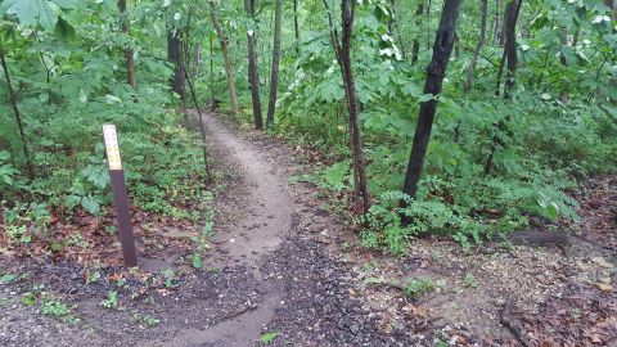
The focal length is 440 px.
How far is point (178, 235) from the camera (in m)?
5.863
